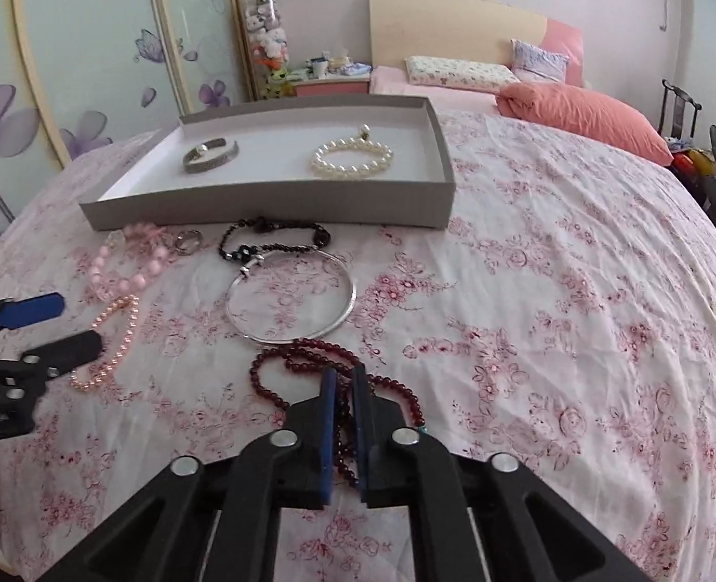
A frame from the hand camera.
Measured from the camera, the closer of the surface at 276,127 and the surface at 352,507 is the surface at 352,507.
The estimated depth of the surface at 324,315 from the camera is 6.4 inches.
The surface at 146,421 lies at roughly 4.8 inches from the camera.
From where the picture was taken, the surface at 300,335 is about 6.1 inches away.
